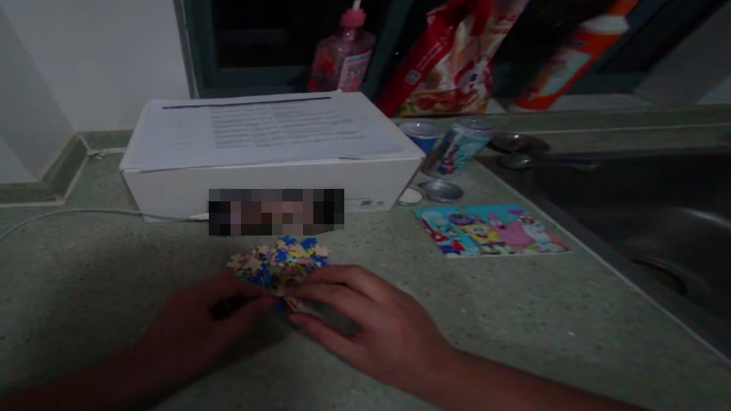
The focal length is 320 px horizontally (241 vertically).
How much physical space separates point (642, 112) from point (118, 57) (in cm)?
102.1

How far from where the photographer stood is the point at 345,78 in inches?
21.30

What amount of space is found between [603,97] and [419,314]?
80.8cm

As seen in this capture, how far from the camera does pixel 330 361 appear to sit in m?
0.313

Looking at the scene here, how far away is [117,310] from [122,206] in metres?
0.199

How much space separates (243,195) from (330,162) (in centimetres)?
11.5

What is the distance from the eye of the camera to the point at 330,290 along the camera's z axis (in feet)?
0.884

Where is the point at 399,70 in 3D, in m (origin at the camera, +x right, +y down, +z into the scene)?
(0.055, -0.316, 0.617)

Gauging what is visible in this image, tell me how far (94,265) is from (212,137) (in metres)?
0.254

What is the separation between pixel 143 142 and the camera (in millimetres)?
321

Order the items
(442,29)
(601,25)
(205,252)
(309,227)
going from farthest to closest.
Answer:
(601,25) → (442,29) → (309,227) → (205,252)

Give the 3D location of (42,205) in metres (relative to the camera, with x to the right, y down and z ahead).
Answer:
(-0.450, 0.004, 0.332)

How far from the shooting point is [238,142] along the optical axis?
1.187ft

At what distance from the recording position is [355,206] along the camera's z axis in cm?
45.9

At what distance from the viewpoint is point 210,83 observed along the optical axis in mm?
552

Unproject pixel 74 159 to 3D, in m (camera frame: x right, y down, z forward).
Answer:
(-0.459, -0.097, 0.393)

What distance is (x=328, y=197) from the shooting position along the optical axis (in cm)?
41.2

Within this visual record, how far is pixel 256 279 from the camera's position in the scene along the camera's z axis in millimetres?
348

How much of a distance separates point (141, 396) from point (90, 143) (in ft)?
1.688

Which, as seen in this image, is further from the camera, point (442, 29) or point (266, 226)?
point (442, 29)

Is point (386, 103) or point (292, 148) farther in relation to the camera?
point (386, 103)

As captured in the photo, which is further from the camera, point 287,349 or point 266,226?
point 266,226

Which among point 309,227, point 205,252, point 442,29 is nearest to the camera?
point 205,252
